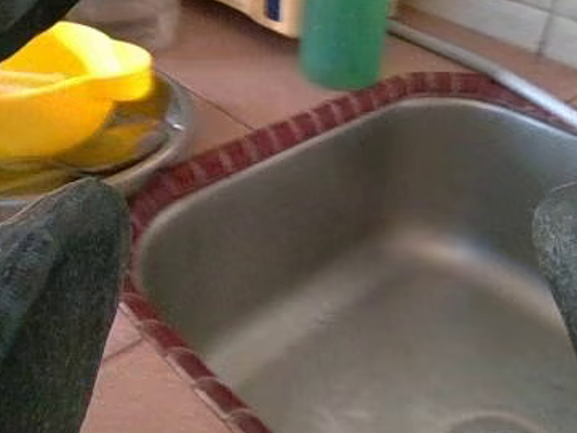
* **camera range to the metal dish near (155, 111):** 35.8 cm.
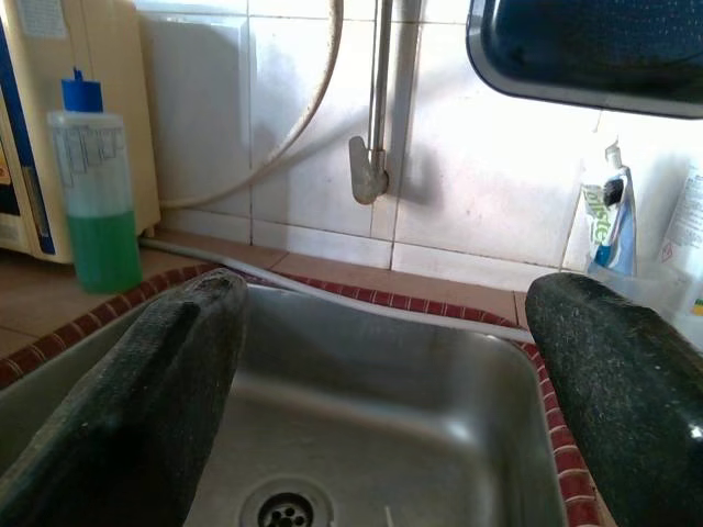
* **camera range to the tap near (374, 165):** 45.3 cm.
